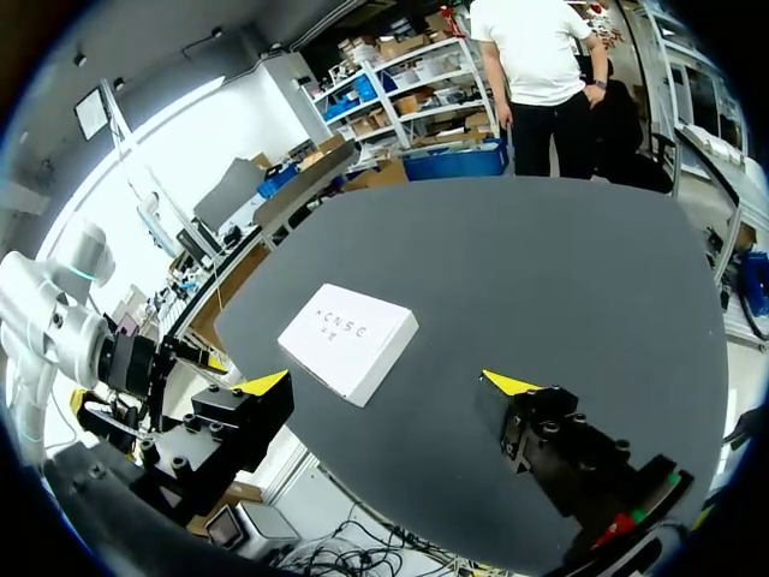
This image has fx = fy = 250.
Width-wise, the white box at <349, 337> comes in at 13.6 cm.
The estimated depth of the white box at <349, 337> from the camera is 33.3 cm.
